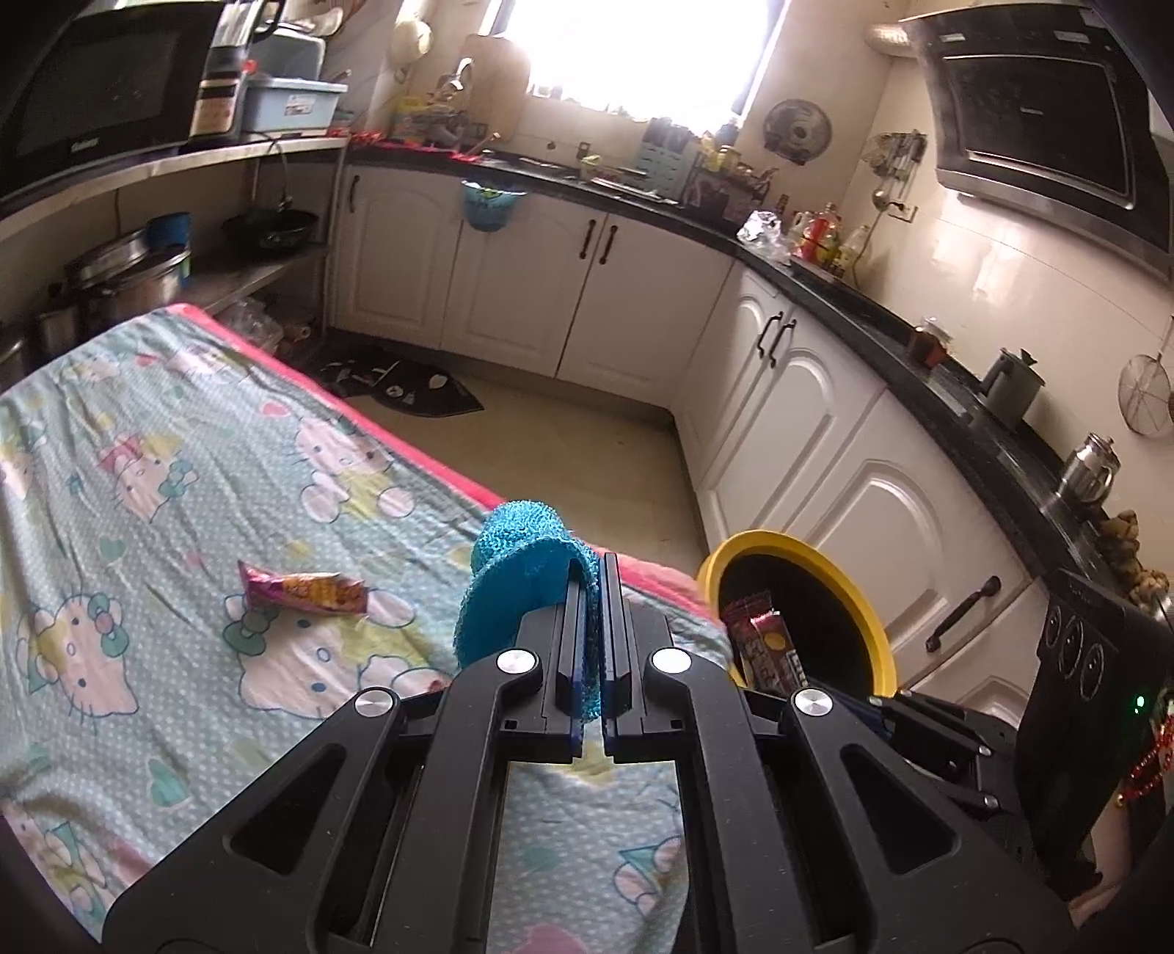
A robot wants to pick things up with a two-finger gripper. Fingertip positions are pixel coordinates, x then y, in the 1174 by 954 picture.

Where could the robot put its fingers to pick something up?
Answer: [[285, 563], [291, 620]]

